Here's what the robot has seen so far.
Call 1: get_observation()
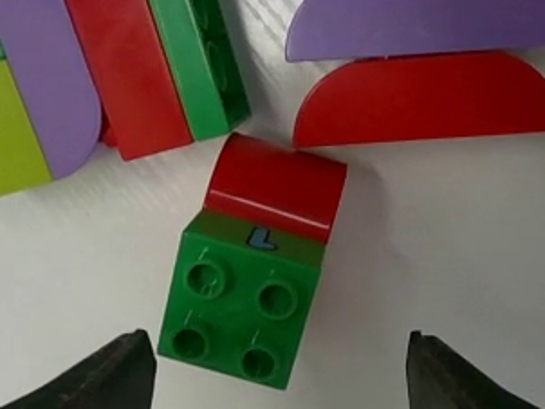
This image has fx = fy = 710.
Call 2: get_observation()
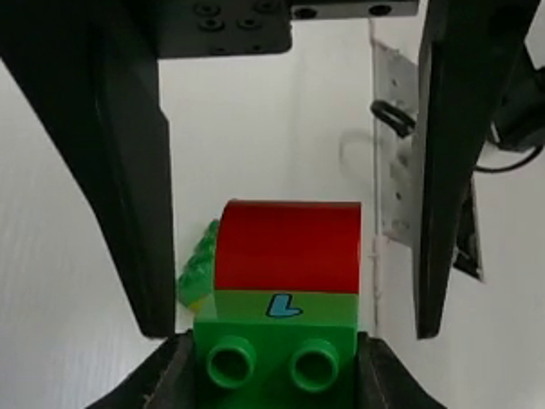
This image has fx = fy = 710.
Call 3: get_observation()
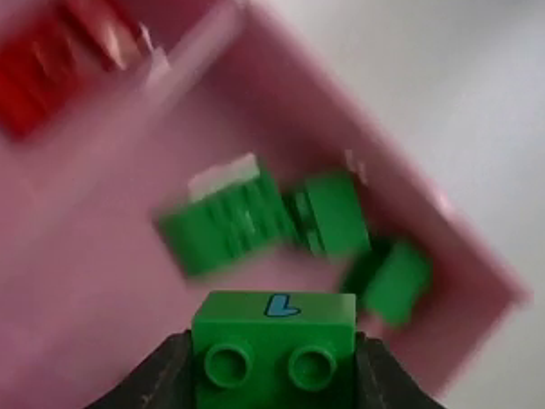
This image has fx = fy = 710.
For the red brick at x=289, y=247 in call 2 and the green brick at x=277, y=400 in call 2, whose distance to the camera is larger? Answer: The red brick is deeper.
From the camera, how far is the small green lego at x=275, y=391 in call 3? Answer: That's 134 mm.
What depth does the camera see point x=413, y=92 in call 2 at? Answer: Roughly 672 mm.
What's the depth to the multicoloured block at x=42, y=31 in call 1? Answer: Its depth is about 174 mm.
